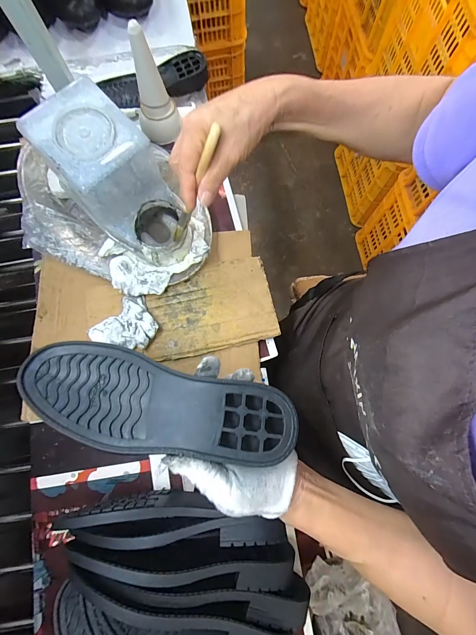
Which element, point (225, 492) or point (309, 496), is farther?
point (309, 496)

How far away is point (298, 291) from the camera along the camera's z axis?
634 millimetres

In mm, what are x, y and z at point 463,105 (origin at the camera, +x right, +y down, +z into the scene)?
(185, -174, 239)

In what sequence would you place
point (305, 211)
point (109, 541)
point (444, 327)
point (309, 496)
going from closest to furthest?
point (444, 327), point (309, 496), point (109, 541), point (305, 211)

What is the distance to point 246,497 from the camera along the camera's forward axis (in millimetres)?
225

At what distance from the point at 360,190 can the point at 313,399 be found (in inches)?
44.21

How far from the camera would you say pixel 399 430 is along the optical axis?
0.616ft

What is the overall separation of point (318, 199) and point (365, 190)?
239mm

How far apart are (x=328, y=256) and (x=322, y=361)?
1.03 m

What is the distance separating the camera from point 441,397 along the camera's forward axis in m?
0.18

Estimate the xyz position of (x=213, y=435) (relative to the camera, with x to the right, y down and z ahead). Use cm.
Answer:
(-2.0, 9.6, 23.7)

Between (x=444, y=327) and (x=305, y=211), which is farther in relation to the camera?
(x=305, y=211)

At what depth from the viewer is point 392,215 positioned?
1.01 m

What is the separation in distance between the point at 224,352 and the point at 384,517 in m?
0.24

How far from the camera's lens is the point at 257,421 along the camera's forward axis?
254 millimetres

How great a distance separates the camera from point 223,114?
0.26 meters

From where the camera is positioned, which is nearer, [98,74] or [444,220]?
[444,220]

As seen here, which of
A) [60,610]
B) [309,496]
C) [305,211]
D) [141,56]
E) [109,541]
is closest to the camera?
[309,496]

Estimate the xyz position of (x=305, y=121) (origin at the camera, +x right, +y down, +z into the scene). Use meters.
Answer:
(0.070, -0.202, 0.300)

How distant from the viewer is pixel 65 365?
0.27 m

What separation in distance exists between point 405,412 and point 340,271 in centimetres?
119.7

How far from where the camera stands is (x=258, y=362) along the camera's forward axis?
0.40 metres

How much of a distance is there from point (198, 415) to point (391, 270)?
7.66 inches
